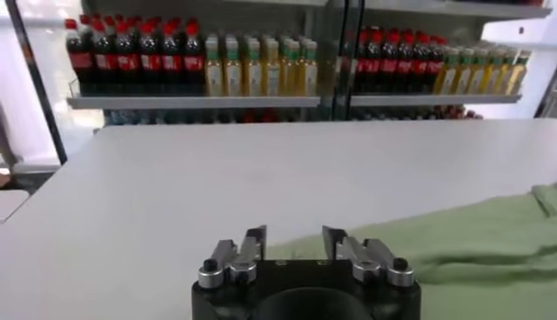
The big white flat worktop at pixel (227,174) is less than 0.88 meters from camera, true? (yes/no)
yes

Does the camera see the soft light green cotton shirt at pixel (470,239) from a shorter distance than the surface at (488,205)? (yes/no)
yes

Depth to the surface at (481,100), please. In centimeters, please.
The surface at (481,100) sits about 128.3 centimeters away.

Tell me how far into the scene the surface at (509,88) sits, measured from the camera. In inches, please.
About 51.5 inches from the camera.

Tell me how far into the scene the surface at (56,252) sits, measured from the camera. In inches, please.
About 11.4 inches from the camera.

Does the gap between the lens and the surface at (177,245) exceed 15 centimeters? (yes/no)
yes

